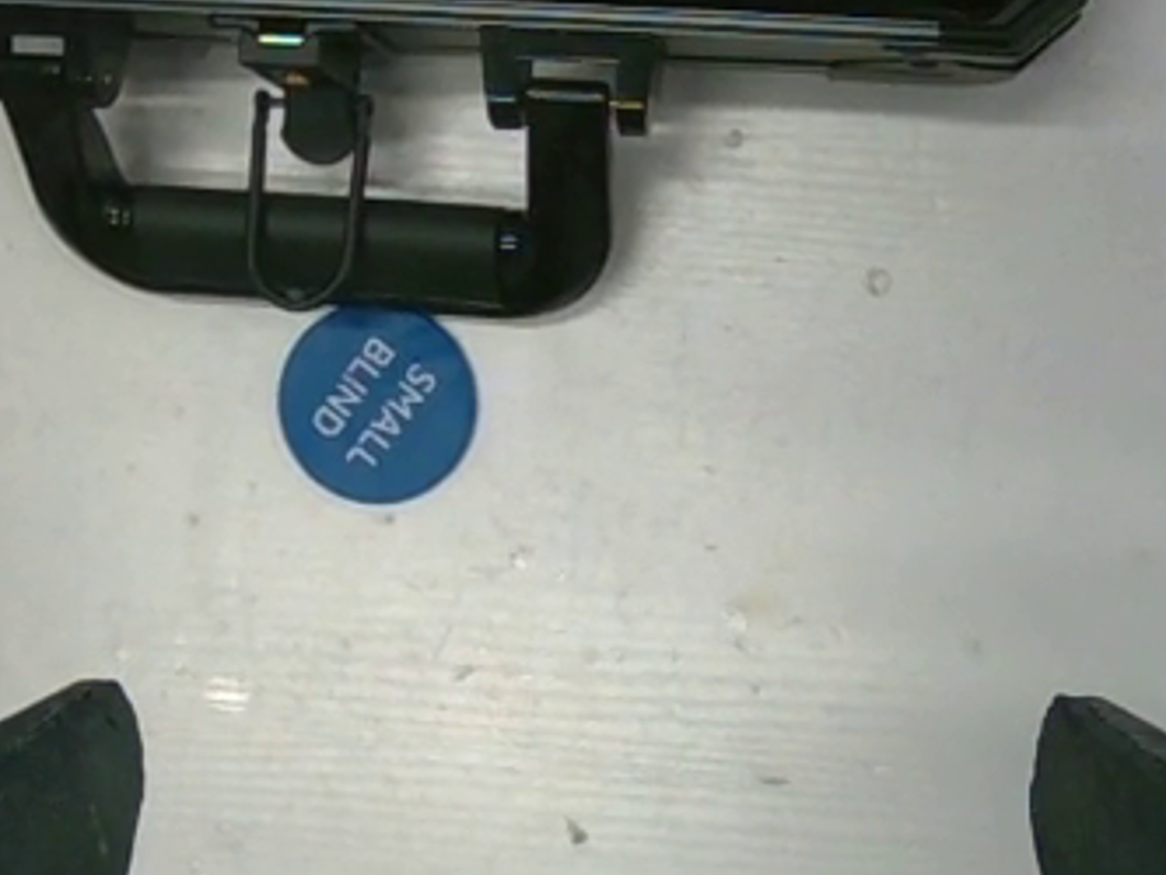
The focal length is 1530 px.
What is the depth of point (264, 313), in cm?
37.3
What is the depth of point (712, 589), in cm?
36.3
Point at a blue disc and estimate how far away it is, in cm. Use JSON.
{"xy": [379, 386], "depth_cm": 36.8}
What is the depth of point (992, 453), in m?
0.349
